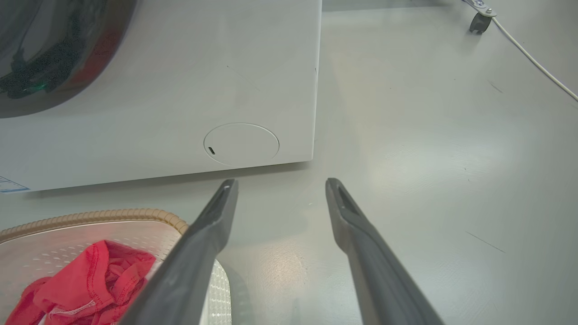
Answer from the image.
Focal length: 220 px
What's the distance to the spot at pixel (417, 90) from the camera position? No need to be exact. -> roughly 491 millimeters
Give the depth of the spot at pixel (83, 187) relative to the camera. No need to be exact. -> roughly 418 millimeters
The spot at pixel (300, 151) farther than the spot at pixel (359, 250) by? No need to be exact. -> roughly 269 millimeters
